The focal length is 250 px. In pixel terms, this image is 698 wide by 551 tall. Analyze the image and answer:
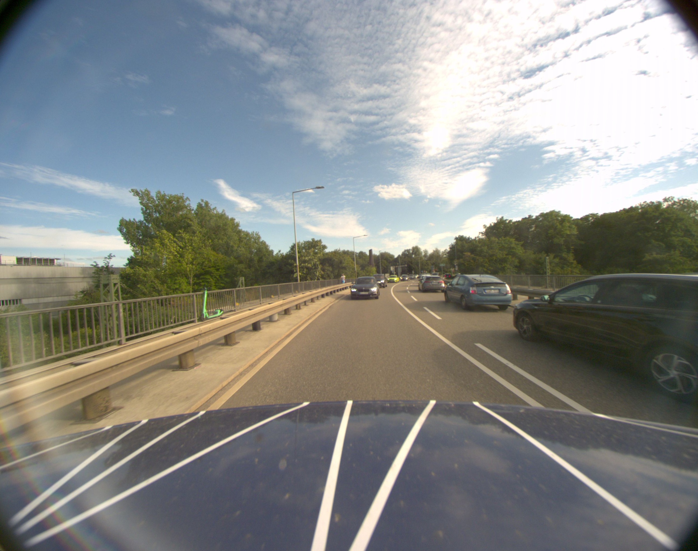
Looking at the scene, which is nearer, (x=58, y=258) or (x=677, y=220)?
(x=677, y=220)

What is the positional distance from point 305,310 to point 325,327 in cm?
349

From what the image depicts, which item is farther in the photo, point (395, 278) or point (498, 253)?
point (498, 253)

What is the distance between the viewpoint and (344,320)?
30.0 ft

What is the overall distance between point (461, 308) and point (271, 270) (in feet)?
139

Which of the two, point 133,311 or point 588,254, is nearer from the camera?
point 133,311

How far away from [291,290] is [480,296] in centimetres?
1228

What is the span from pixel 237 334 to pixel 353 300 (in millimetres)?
10821

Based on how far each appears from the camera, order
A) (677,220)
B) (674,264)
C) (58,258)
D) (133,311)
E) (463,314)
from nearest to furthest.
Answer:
(133,311) < (463,314) < (674,264) < (677,220) < (58,258)

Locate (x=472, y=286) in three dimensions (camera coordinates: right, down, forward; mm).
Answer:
(4835, 324, 9682)

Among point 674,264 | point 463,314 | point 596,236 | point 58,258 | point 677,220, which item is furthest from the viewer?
point 58,258

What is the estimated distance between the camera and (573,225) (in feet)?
187

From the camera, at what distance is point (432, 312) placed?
10423 millimetres

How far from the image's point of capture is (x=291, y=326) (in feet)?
25.9

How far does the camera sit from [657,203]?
52659mm

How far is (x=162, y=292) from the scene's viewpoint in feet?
120

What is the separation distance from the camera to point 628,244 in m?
53.2

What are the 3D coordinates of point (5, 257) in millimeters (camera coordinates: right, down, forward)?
(-92073, -5636, 65505)

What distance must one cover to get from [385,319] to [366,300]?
6.35 metres

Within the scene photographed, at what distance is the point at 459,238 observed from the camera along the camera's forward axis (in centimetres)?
7585

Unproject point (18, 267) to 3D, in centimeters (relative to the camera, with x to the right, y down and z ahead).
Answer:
(-8787, -282, 6500)

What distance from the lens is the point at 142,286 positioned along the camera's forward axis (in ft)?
120

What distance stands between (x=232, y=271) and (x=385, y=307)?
154ft
